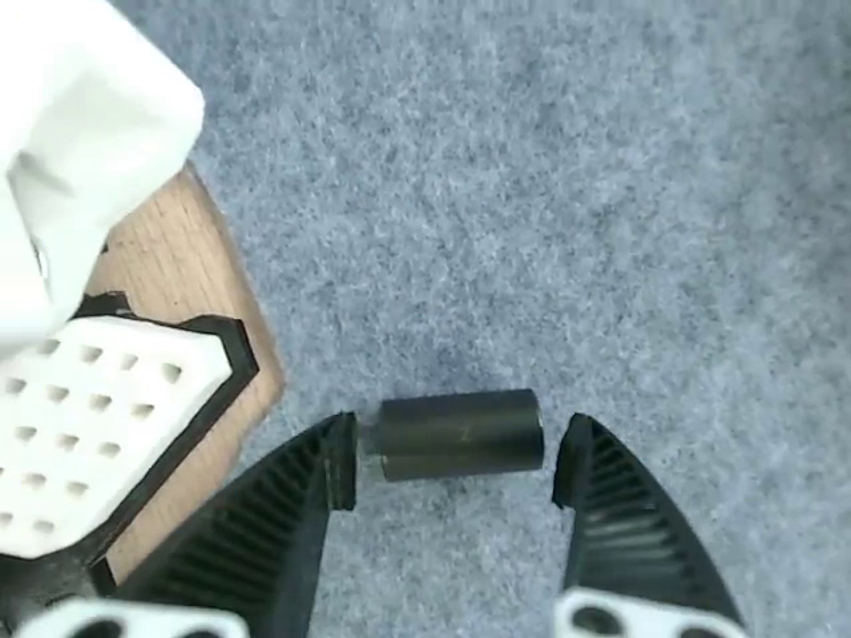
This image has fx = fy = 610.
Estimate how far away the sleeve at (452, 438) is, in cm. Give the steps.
Actual size ~ 1.7 cm
Edges: (449, 396), (455, 476)
Apparent size = sqrt((455 - 449)**2 + (476 - 396)**2) = 80 px
Depth = focal length * actual size / apparent size = 610 * 1.7 / 80 = 13.0 cm
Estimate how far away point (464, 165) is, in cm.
13.6
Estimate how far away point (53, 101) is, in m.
0.085
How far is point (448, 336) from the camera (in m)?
0.138
